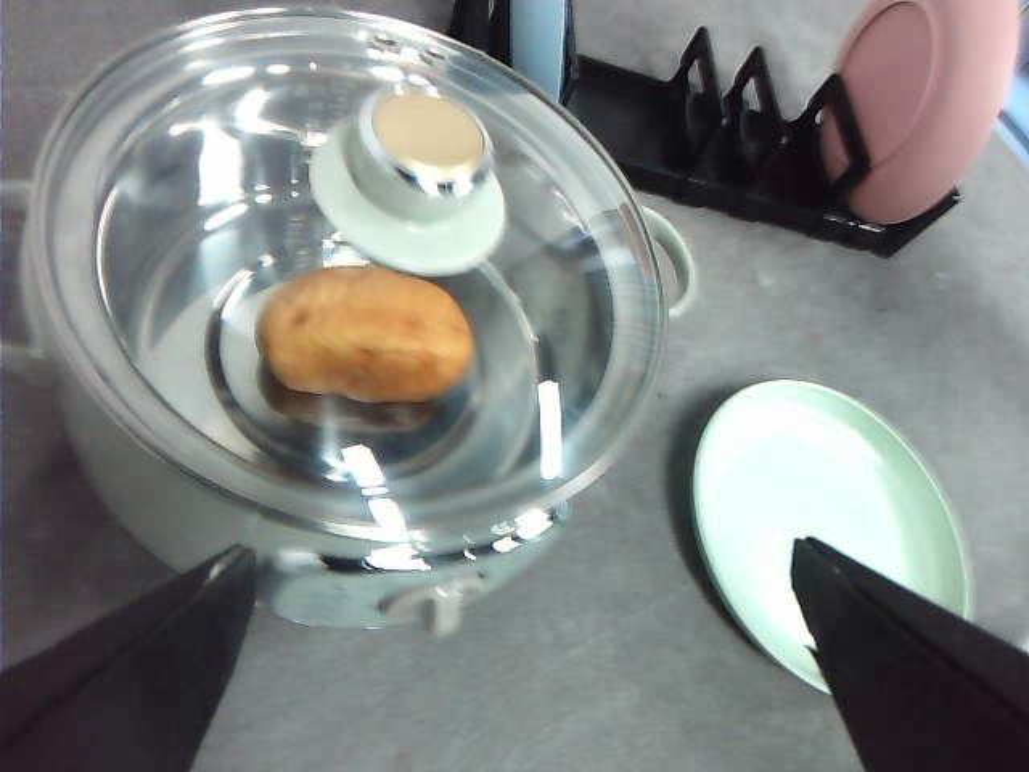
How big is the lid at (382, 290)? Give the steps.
True span ≈ 23.8 cm
Edge pixels: (69, 108), (625, 433)
Span in pixels = √((625 − 69)² + (433 − 108)²) = 644 px
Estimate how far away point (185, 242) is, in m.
0.340
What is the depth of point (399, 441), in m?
0.366
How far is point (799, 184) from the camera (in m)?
0.632
